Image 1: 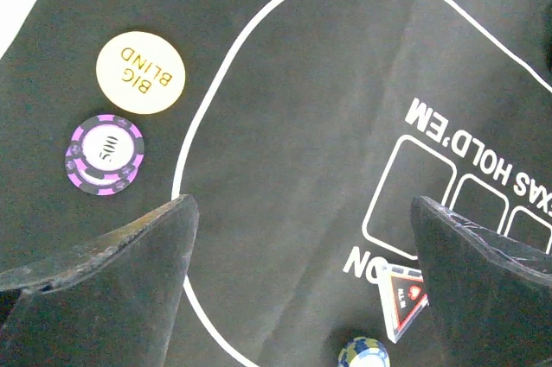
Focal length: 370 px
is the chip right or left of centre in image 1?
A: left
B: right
B
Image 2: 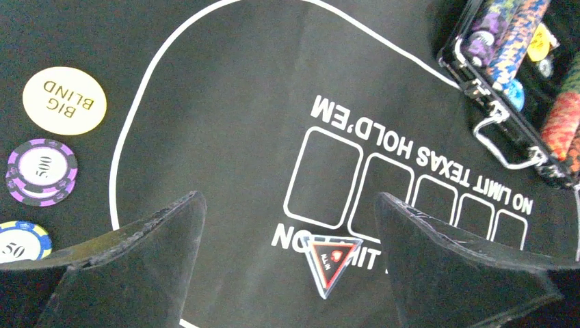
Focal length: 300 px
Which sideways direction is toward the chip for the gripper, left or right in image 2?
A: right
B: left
B
